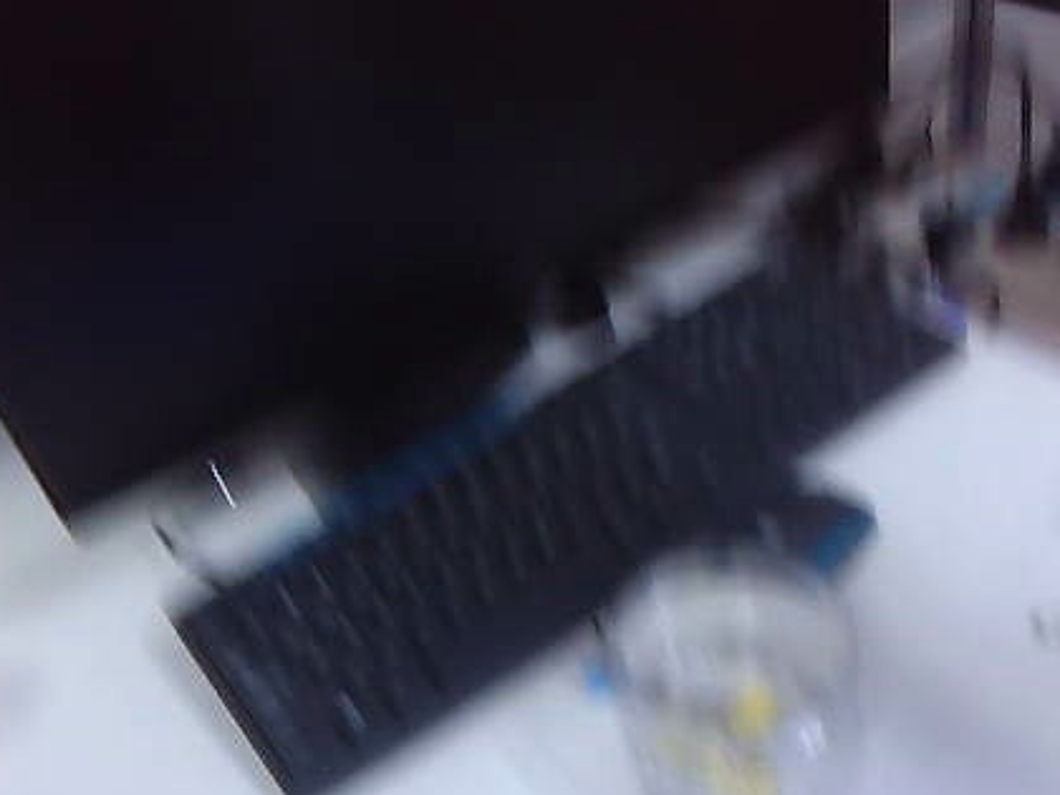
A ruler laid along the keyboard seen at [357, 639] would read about 42 cm.
